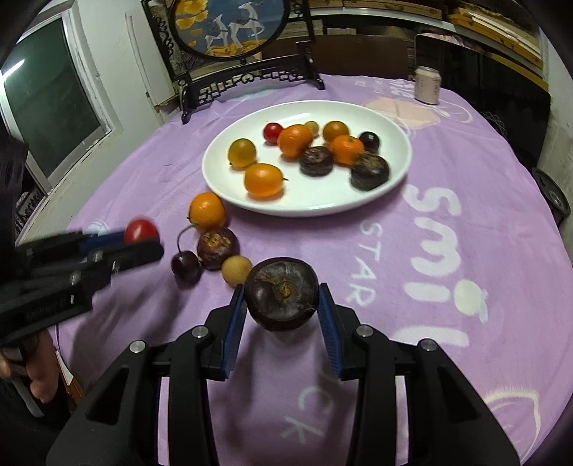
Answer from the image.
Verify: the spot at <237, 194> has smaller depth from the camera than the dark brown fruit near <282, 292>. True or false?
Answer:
False.
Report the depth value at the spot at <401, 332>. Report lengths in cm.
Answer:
12.9 cm.
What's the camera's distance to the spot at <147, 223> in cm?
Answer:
13.4 cm.
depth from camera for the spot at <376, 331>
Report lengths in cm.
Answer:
7.6 cm.
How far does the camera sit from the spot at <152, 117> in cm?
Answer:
115.4 cm.
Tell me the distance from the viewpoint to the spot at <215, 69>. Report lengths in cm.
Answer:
105.9 cm.
